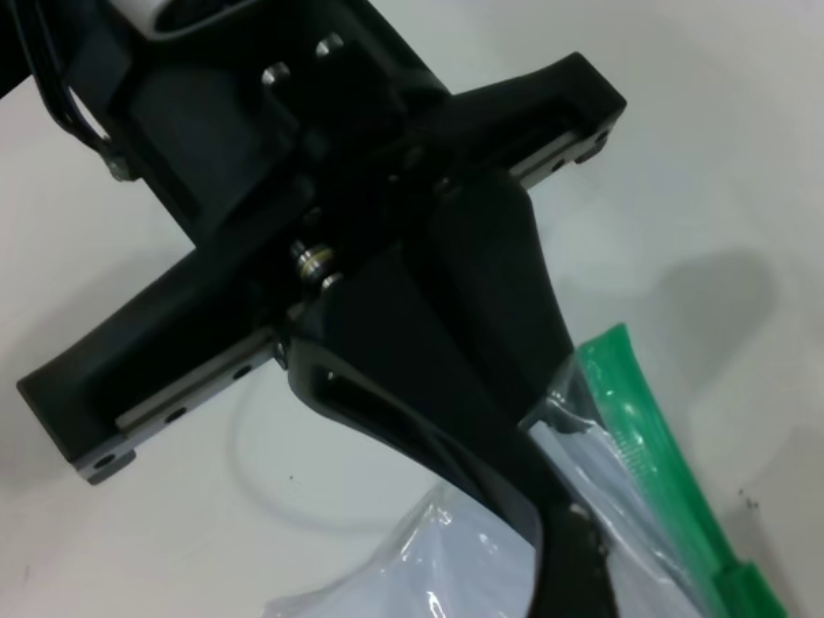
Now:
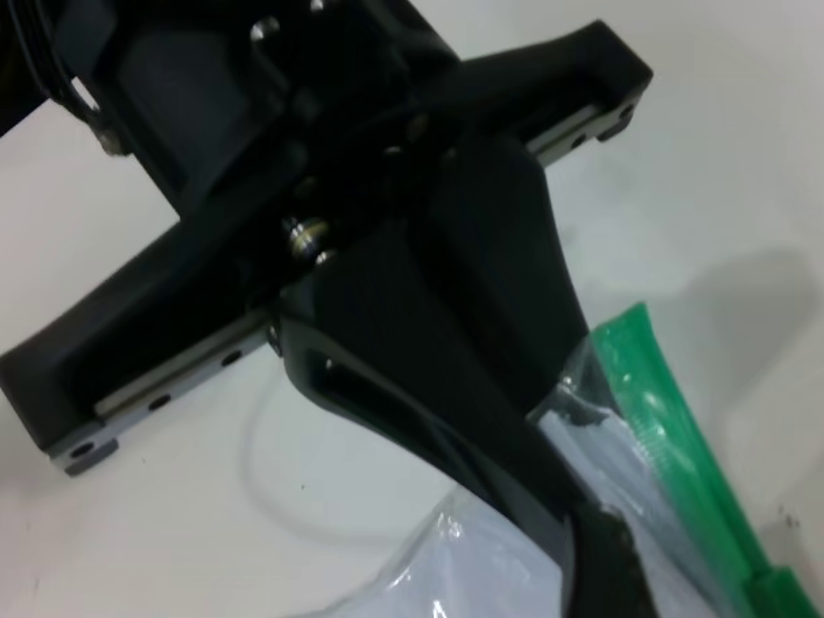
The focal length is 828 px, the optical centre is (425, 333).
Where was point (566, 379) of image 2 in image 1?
[555, 394]
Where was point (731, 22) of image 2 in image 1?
[696, 24]
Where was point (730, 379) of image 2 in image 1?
[696, 372]
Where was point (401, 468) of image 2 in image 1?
[390, 457]
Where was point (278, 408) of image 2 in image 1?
[268, 399]
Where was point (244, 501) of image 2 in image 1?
[239, 489]
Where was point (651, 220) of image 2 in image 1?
[621, 218]
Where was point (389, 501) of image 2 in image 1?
[379, 488]
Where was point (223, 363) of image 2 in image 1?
[234, 377]
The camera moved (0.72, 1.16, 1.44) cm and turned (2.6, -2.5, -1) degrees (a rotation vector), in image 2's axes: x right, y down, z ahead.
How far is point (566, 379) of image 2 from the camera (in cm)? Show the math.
In image 1: (555, 394)
Lens distortion: small
With the camera's turn undone = (555, 394) rotated by (-2.6, 2.5, 1) degrees = (592, 435)
Shift in y = 435 - 379 = 56 px
Pixels from centre = 435 - 333 = 102 px
Depth = (focal length * move down - pixels from centre * move ahead) / shift = (828 * 1.16 - 102 * 1.44) / 56 = (960.48 - 146.88) / 56 = 813.6 / 56 = 14.5 cm
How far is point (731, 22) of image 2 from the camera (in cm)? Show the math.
In image 1: (696, 24)
Lens distortion: small
With the camera's turn undone = (696, 24) rotated by (-2.6, 2.5, 1) degrees = (737, 67)
Shift in y = 67 - 22 = 45 px
Pixels from centre = 67 - 333 = -266 px
Depth = (focal length * move down - pixels from centre * move ahead) / shift = (828 * 1.16 - (-266) * 1.44) / 45 = (960.48 - (-383.04)) / 45 = 1343.52 / 45 = 29.9 cm
